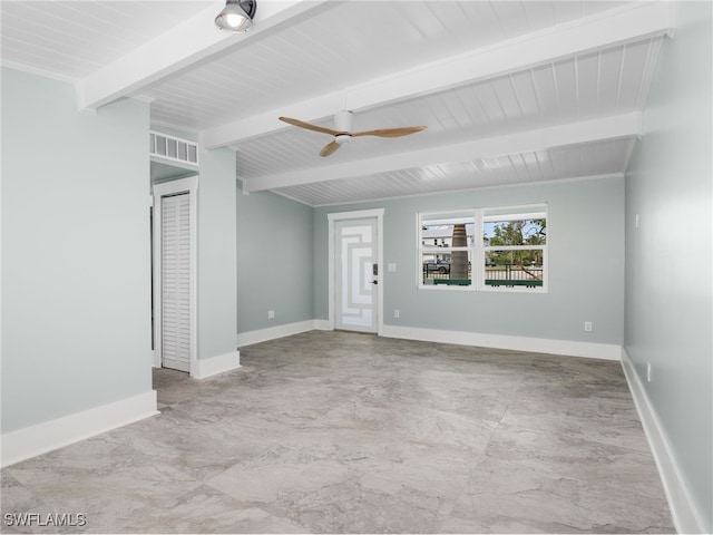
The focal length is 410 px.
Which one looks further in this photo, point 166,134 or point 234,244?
point 234,244

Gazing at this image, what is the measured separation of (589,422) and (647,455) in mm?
530

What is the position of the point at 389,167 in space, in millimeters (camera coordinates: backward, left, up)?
(-4750, -382, 1158)

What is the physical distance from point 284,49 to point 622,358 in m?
4.90

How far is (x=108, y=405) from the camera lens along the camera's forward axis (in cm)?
297

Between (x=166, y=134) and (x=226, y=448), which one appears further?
(x=166, y=134)

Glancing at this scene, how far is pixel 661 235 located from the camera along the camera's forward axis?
2471mm

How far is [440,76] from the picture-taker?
2689 mm

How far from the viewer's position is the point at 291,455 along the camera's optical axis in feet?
8.33

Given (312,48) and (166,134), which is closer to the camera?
(312,48)

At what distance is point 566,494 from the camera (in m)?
2.10

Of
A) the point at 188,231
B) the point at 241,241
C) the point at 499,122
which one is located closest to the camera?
the point at 499,122

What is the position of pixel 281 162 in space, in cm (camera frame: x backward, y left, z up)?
(-507, 93, 131)

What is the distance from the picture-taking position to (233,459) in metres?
2.48

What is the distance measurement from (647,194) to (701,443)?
206cm

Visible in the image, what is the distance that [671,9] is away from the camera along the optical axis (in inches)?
81.7

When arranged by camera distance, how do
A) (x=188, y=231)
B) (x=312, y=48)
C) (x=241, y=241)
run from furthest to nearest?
(x=241, y=241)
(x=188, y=231)
(x=312, y=48)

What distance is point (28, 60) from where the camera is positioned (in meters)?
2.52

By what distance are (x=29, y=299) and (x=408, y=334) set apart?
4.95 m

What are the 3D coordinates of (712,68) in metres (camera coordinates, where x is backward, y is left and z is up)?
(-1.51, -1.32, 0.74)

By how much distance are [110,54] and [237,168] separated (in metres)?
2.97

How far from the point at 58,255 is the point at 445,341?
4.92m

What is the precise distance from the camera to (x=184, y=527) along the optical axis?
6.03 feet
